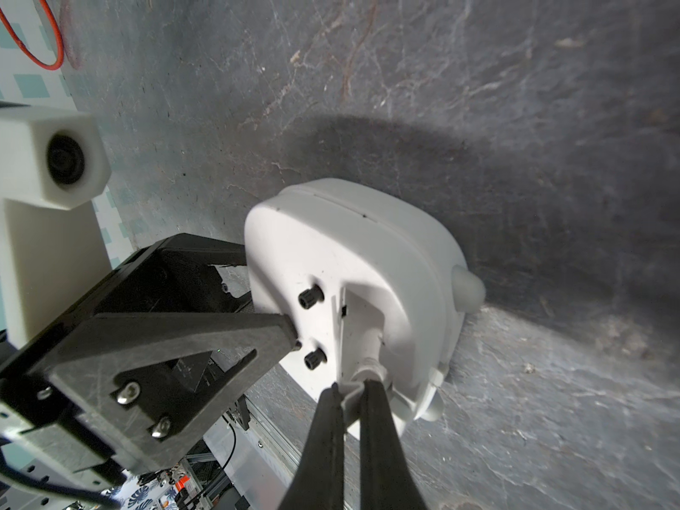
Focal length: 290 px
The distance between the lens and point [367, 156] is 11.5 centimetres.
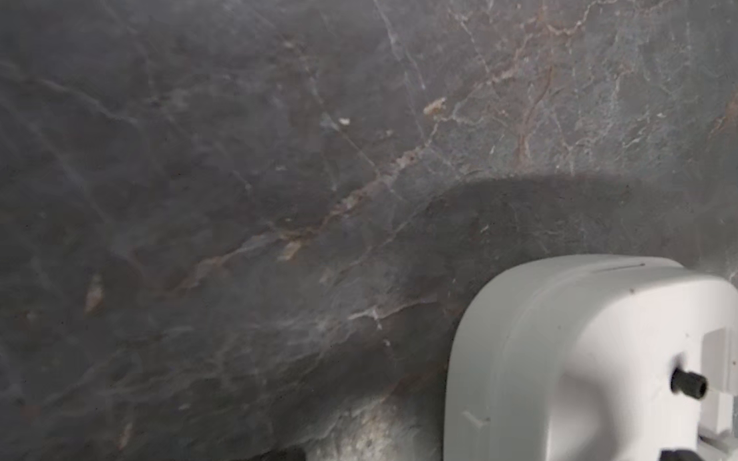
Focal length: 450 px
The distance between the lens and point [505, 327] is 10.2 centimetres.
